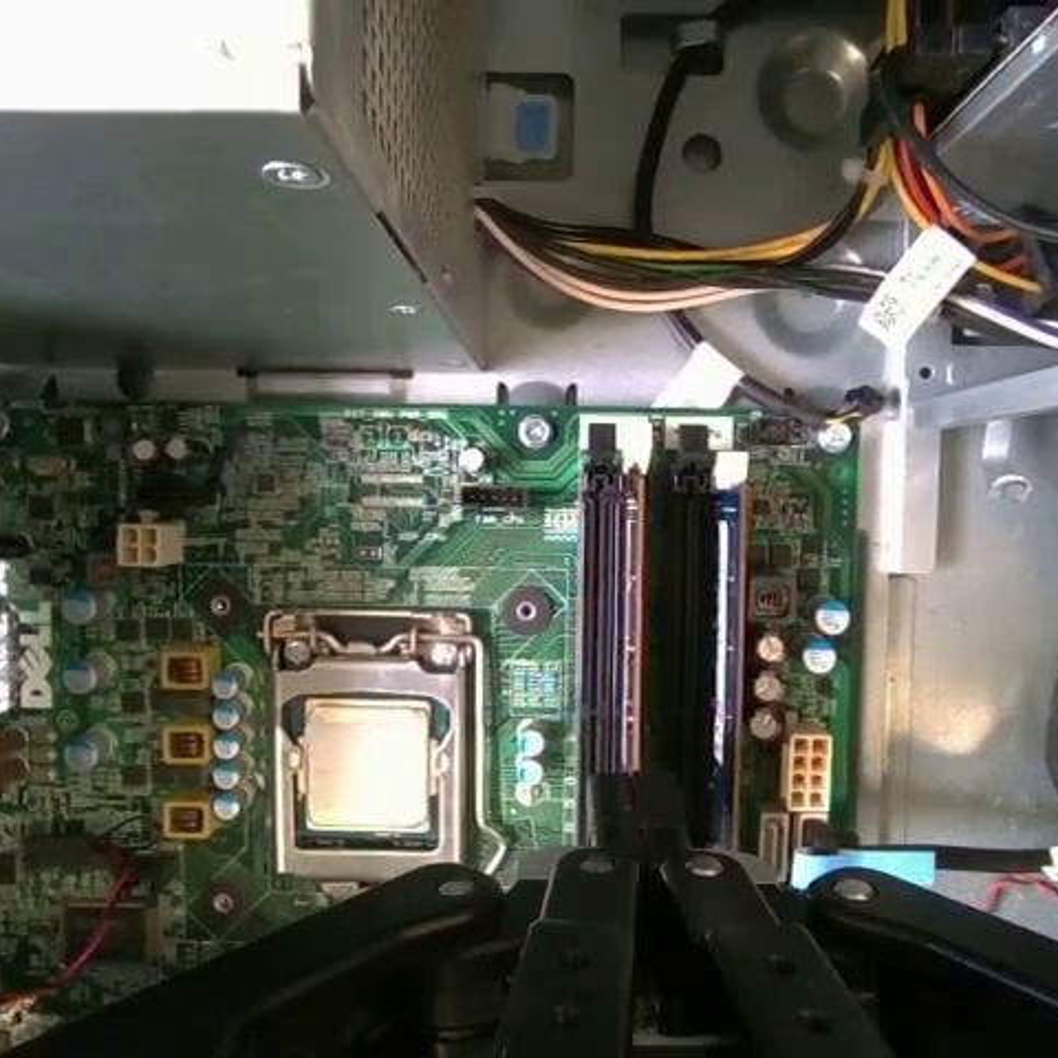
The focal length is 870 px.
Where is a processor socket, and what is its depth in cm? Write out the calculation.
Location: (378, 688)
Edges: (276, 746), (470, 746)
Apparent span = 470 - 276 = 194 px
Actual span: about 4.7 cm
Depth = focal length * actual span / apparent span = 870 * 4.7 / 194 = 21.1 cm
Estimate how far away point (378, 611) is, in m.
0.21
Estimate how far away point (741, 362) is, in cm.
21.9
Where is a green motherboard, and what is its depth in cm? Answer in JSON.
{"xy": [153, 616], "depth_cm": 21.3}
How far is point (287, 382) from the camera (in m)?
0.21
